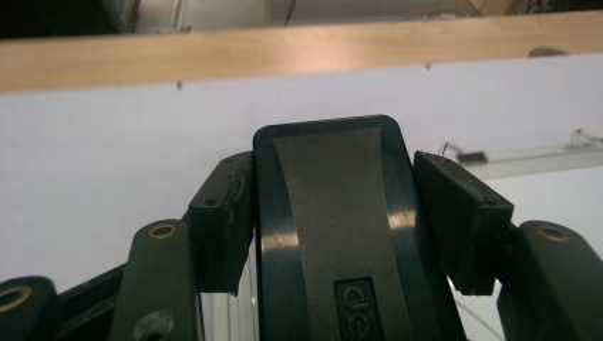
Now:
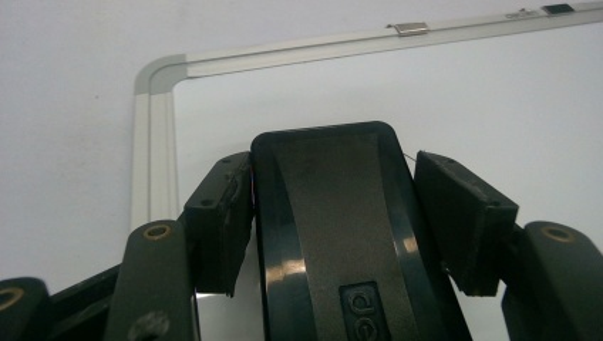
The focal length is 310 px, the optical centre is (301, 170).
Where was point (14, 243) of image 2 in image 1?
out of view
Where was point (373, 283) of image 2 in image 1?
on the gripper
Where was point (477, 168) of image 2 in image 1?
hidden
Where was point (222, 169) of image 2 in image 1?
on the gripper
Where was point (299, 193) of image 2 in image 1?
moved
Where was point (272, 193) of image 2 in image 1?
on the gripper
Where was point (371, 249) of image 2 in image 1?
moved
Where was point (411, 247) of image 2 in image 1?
moved
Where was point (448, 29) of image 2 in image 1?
[506, 158]
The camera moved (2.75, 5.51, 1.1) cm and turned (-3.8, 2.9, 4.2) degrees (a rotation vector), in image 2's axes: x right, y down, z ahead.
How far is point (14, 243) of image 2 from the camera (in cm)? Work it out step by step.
Match in image 1: out of view, so can't triangulate
Depth ≈ 12.0 cm
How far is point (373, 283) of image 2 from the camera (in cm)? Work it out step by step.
Match in image 1: it moves with the camera, so can't triangulate
Depth ≈ 7.1 cm
